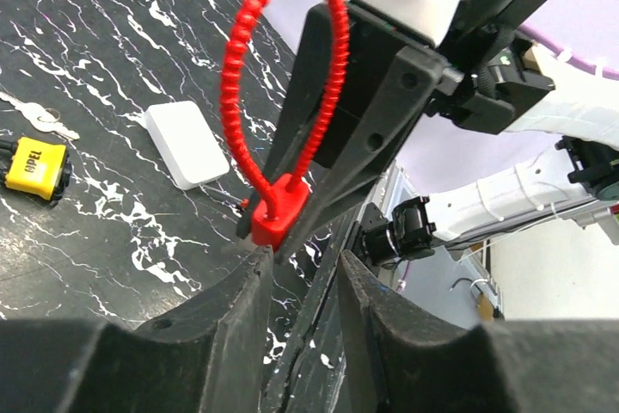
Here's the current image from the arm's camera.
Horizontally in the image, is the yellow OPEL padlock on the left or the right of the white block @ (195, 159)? left
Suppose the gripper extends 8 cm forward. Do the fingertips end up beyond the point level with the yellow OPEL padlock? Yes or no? No
